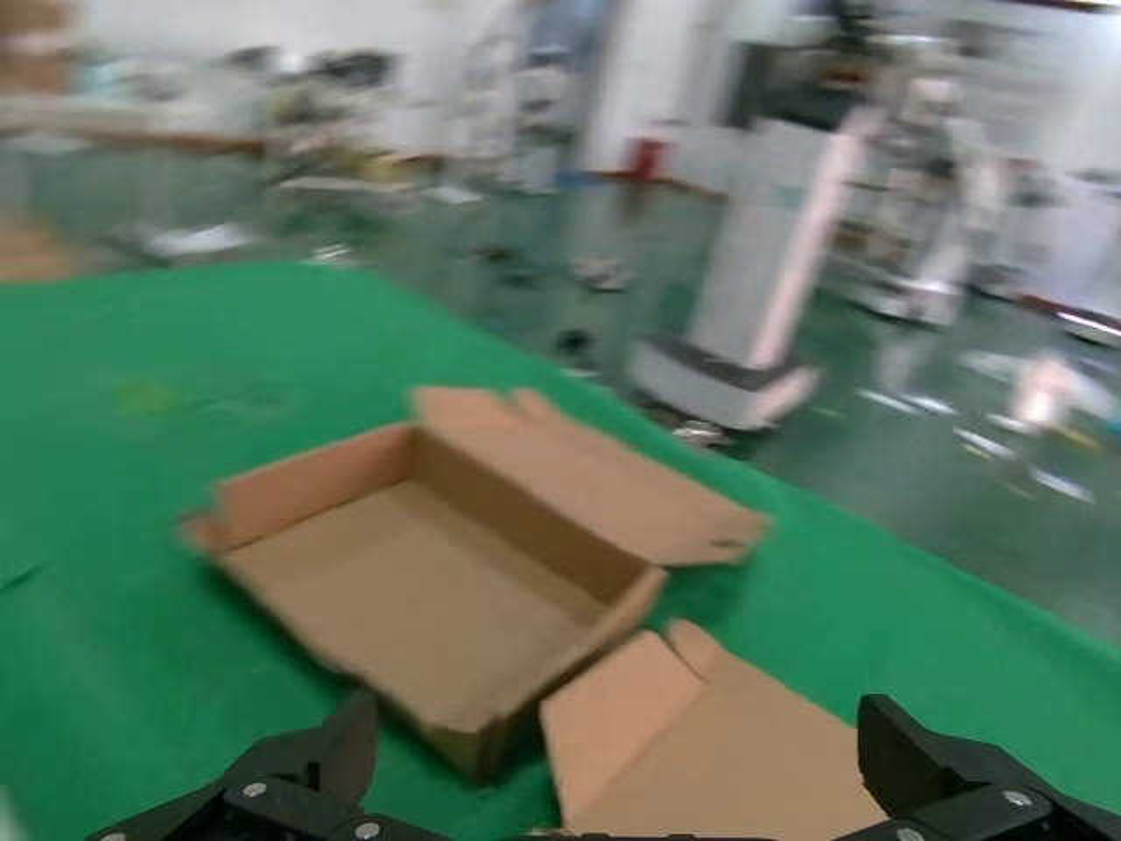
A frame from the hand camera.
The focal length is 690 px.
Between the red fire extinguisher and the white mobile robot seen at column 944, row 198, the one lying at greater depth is the red fire extinguisher.
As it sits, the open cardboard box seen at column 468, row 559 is 2.0 in tall.
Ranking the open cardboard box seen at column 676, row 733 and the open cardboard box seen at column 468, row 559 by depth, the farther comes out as the open cardboard box seen at column 468, row 559.
